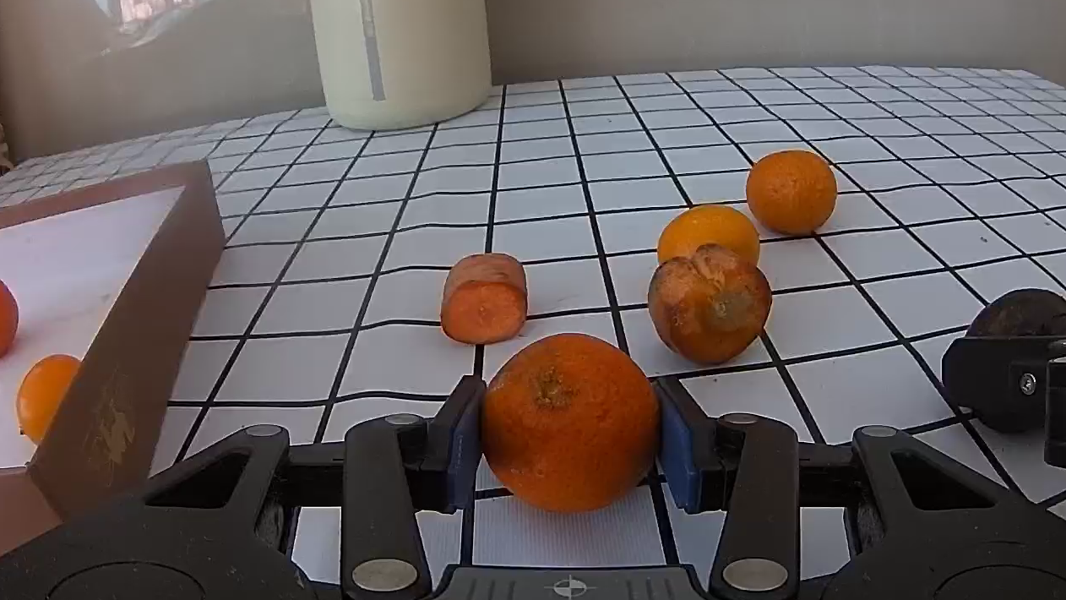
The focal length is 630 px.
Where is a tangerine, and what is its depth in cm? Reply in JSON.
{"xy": [568, 421], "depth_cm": 12.2}
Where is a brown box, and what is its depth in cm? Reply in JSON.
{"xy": [139, 324], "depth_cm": 16.9}
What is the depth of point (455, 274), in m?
0.207
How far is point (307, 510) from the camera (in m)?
0.139
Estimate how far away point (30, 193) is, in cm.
40.5
